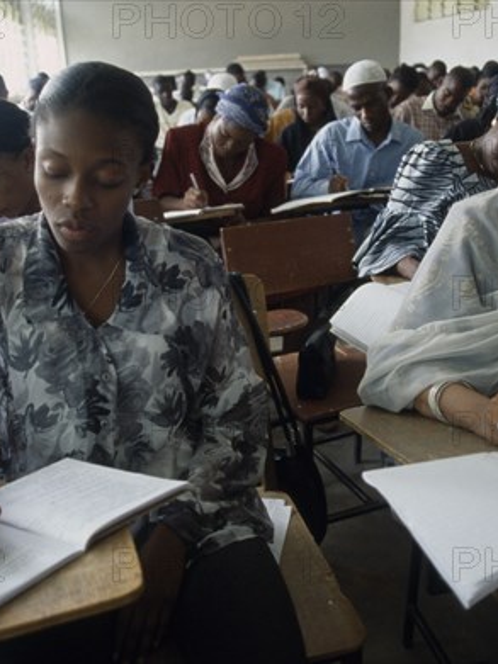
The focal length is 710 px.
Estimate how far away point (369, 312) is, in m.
2.037
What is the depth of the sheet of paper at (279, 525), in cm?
134.9
